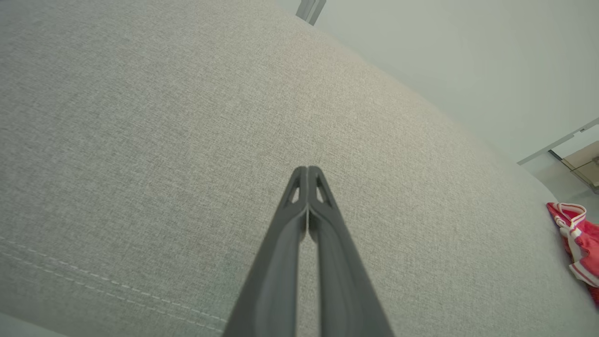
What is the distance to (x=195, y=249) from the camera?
14.7 centimetres

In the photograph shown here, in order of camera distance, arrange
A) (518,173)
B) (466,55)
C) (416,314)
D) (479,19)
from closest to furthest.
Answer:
(416,314), (518,173), (479,19), (466,55)

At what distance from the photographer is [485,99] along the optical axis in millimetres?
694

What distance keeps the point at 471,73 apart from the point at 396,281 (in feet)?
2.371

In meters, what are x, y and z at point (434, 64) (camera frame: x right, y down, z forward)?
(0.399, -0.290, 0.662)

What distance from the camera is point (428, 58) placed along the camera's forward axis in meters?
0.653

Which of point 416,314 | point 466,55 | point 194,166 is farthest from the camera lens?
point 466,55

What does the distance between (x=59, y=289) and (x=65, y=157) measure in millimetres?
76

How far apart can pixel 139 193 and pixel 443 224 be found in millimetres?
276

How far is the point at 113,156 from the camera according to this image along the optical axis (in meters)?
0.146

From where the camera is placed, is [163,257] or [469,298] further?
[469,298]

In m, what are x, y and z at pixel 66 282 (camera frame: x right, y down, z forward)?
(-0.122, 0.062, 0.113)

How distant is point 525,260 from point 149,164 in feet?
1.419

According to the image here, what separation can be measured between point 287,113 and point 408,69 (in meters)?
0.624

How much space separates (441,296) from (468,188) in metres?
0.157

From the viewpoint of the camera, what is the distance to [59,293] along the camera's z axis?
11.0 centimetres

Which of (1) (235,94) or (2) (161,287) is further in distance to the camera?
(1) (235,94)

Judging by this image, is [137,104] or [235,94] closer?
[137,104]

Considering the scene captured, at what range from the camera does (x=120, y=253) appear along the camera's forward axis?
129 mm

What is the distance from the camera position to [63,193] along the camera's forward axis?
12.7cm

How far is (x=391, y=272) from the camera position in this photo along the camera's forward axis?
0.193 m

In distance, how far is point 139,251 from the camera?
13.4 cm

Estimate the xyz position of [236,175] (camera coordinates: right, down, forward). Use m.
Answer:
(-0.048, 0.010, 0.176)
